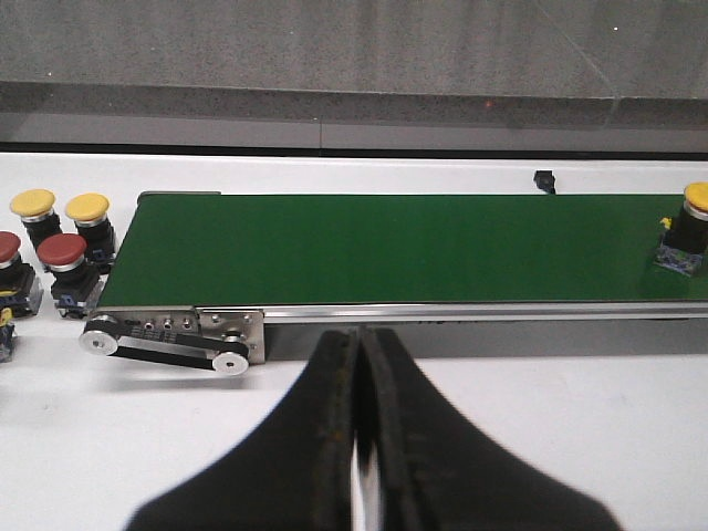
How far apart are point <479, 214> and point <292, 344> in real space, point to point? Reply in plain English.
Looks like 8.6 inches.
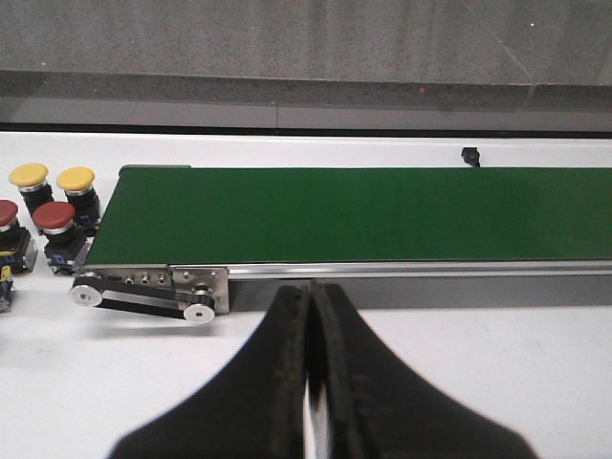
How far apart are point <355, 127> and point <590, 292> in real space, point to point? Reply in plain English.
Looks like 15.1 inches.
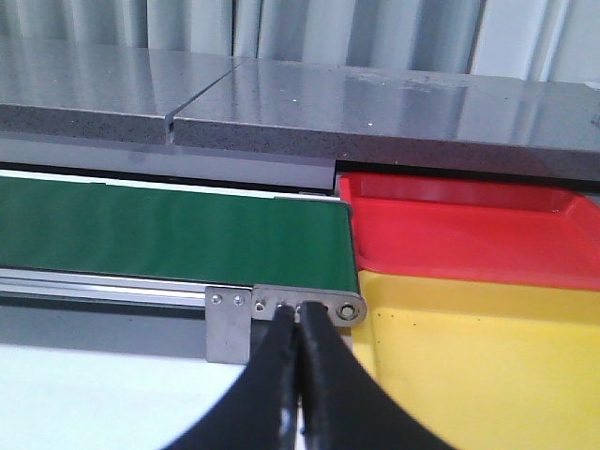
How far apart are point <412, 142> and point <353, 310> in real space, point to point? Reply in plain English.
Looks like 12.9 inches.
